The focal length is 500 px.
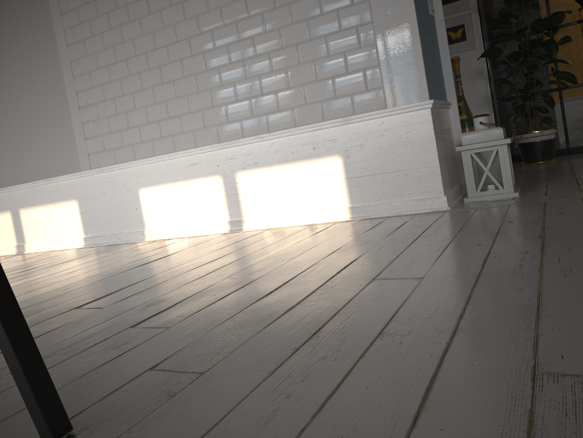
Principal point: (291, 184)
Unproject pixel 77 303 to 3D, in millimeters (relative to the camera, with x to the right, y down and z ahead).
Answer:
(-836, 463, 1969)

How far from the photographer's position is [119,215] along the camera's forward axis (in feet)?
12.6

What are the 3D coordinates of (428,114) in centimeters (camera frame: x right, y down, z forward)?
(74, -37, 271)

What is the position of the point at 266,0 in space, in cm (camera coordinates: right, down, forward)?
(-15, -111, 303)

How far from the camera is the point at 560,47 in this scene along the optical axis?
15.8 ft

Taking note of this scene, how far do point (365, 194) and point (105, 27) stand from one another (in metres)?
2.26

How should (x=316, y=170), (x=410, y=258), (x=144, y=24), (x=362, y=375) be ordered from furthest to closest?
(x=144, y=24), (x=316, y=170), (x=410, y=258), (x=362, y=375)

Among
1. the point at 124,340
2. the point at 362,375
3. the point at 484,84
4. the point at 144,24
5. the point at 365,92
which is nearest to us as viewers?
the point at 362,375

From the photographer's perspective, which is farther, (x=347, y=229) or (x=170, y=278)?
(x=347, y=229)

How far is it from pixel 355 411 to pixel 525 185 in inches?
109

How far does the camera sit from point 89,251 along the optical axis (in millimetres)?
3705

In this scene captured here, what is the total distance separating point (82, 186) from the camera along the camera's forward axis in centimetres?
400

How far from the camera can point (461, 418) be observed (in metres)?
0.74

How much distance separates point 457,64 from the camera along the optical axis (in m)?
4.87

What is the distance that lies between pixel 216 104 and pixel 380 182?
1.20 meters

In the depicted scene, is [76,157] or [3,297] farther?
[76,157]

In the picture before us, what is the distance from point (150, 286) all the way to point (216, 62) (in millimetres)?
1703

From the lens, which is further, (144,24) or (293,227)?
(144,24)

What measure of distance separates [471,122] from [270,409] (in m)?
4.47

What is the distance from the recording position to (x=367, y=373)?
93 cm

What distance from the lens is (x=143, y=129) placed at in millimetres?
3601

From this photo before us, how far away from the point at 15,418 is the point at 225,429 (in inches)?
19.0

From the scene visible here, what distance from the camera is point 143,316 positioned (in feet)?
5.24
